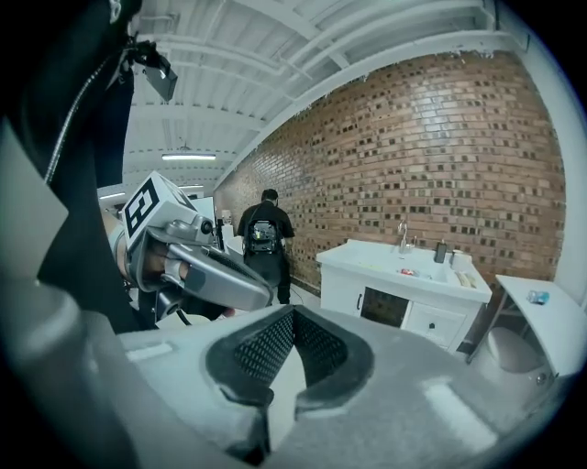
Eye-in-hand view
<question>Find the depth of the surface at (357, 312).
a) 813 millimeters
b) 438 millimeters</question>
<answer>a</answer>
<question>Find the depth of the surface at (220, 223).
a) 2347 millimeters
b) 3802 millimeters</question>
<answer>b</answer>
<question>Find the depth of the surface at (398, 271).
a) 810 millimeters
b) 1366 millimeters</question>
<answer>a</answer>
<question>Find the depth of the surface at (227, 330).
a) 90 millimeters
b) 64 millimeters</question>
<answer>b</answer>
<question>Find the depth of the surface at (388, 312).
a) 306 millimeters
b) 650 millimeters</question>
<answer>b</answer>
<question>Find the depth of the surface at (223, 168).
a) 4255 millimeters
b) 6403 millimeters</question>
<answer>a</answer>
